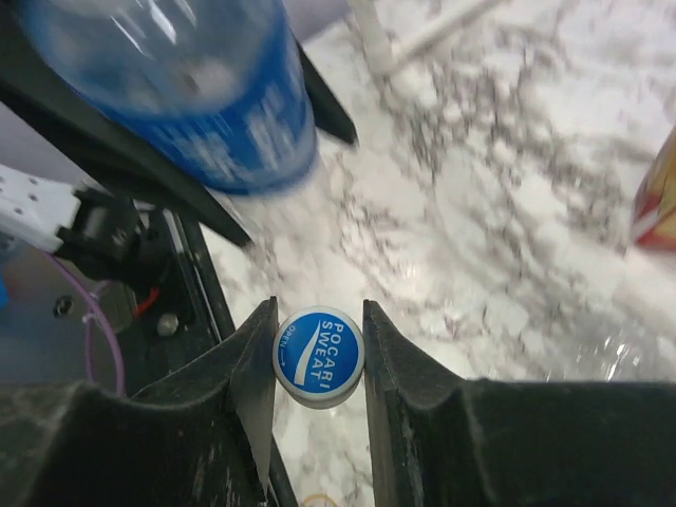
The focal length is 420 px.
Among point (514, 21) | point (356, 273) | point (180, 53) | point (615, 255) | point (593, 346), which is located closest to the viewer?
point (180, 53)

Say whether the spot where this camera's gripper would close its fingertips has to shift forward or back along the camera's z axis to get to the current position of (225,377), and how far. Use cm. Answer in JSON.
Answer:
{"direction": "back", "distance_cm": 6.6}

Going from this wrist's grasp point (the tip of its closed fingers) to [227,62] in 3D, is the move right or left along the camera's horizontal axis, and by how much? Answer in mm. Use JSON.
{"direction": "left", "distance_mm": 19}

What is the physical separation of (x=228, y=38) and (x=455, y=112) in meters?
0.475

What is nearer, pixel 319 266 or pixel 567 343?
pixel 567 343

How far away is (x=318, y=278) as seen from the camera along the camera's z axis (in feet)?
1.562

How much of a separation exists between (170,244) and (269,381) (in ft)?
1.606

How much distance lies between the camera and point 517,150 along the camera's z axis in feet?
1.514

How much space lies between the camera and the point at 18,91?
0.115 m

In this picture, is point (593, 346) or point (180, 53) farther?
point (593, 346)

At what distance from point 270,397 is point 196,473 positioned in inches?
2.39

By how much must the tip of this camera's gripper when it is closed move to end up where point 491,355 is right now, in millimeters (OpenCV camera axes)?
(144, 72, 231)

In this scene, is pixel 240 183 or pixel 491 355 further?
pixel 491 355

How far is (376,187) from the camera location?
50.3cm

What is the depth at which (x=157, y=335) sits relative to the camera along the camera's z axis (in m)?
0.510

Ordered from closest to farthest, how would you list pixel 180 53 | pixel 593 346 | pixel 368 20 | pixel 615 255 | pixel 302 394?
1. pixel 180 53
2. pixel 302 394
3. pixel 593 346
4. pixel 615 255
5. pixel 368 20

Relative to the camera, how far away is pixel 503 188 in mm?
448

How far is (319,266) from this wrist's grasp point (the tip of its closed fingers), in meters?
0.333

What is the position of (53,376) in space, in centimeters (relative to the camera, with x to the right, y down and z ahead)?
(-37.9, 15.8, 53.9)

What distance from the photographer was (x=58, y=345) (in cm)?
55.8

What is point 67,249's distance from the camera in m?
0.428

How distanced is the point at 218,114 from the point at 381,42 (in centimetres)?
50.6

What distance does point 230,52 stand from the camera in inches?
3.48

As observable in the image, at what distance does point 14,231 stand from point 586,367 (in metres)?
0.544

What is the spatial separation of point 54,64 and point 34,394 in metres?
0.087

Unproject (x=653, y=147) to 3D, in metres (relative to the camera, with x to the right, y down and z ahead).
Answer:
(0.315, -0.110, 0.412)

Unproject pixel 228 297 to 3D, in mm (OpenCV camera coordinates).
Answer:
(-138, 50, 506)
